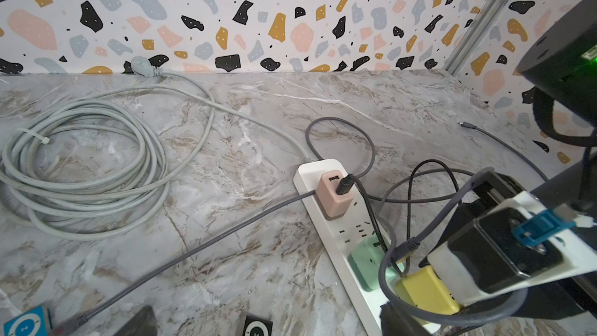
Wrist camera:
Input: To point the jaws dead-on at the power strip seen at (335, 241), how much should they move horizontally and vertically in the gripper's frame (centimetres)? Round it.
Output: It's 8 centimetres to the right and 11 centimetres down.
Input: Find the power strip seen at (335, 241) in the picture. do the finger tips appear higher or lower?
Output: In the picture, the finger tips appear lower than the power strip seen at (335, 241).
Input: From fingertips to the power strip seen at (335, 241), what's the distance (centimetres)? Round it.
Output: Distance is 22 centimetres.
